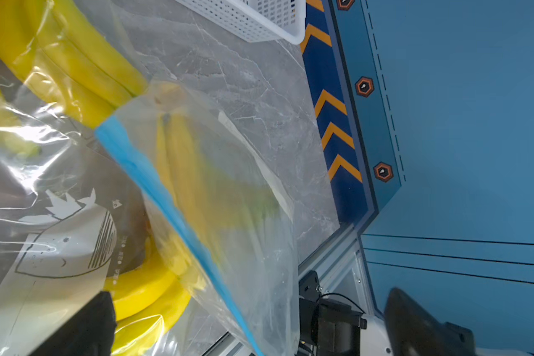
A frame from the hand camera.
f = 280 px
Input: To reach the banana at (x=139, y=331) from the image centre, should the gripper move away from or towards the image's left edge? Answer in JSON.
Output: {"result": "towards"}
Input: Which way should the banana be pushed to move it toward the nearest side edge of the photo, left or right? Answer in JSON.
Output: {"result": "left"}
